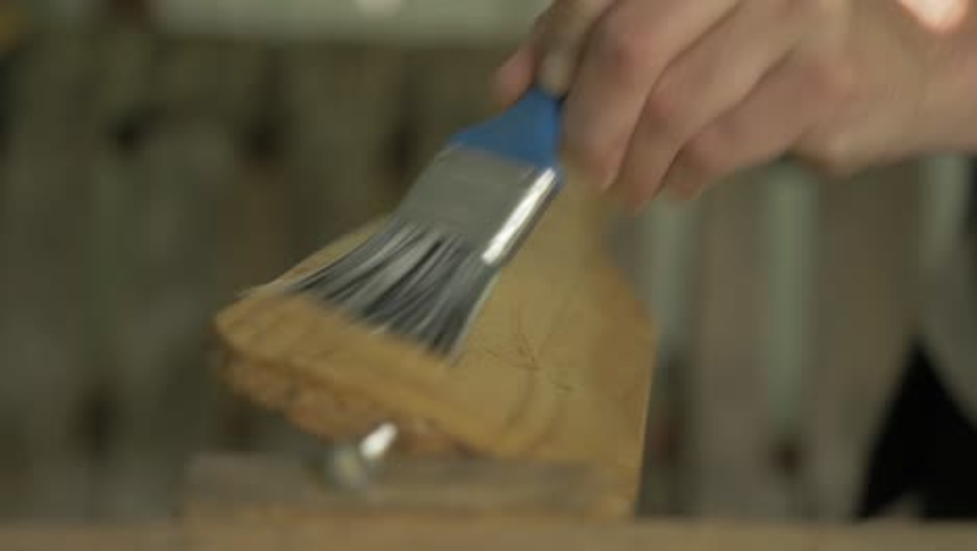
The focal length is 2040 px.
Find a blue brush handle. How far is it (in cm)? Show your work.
Pixel: (520, 132)
Edge pixels: (451, 142), (560, 124)
Size in the image = √((560 − 451)² + (142 − 124)²) = 110 px
True size ≈ 3.7 cm
Distance from the camera = focal length × true size / size in the image = 2040 × 3.7 / 110 = 68.6 cm
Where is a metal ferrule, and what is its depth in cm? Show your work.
Pixel: (481, 199)
Edge pixels: (406, 197), (547, 203)
Size in the image = √((547 − 406)² + (203 − 197)²) = 141 px
True size ≈ 4.6 cm
Distance from the camera = focal length × true size / size in the image = 2040 × 4.6 / 141 = 66.6 cm
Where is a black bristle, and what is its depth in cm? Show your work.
Pixel: (408, 284)
Edge pixels: (295, 282), (487, 289)
Size in the image = √((487 − 295)² + (289 − 282)²) = 192 px
True size ≈ 5.9 cm
Distance from the camera = focal length × true size / size in the image = 2040 × 5.9 / 192 = 62.7 cm
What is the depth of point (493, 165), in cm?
66.9
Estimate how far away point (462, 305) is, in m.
0.62
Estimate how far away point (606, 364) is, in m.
0.62
